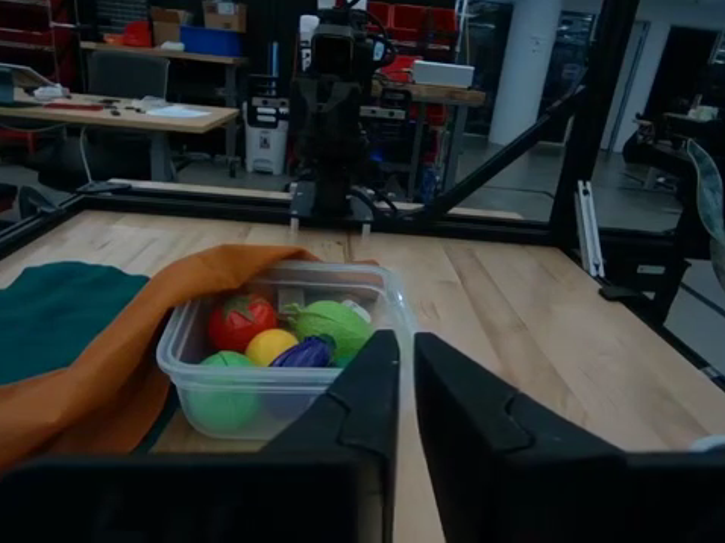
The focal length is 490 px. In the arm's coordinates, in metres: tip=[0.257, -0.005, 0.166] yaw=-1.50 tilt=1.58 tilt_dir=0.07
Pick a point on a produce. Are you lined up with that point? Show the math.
Produce: at (270, 346)
Spot straight below the gripper: below the picture
Gap right in the picture ≈ -0.061 m
Gap up in the picture ≈ 0.224 m
Picture right, in the arm's axes = (cos(yaw), sin(yaw)) = (cos(-1.50), sin(-1.50)) = (0.071, -0.997)
Picture up, in the arm's axes = (-sin(yaw), cos(yaw)) = (0.997, 0.071)
Move = gap right × picture right + gap up × picture up = -0.061 × (0.071, -0.997) + 0.224 × (0.997, 0.071) = (0.219, 0.077) m
New position = tip + move = (0.257, -0.005) + (0.219, 0.077) = (0.476, 0.072) m
Distance to move = √(0.219² + 0.077²) = 0.232 m
Lined up (within 0.02 m)? 0.232 ≥ 0.02, so no
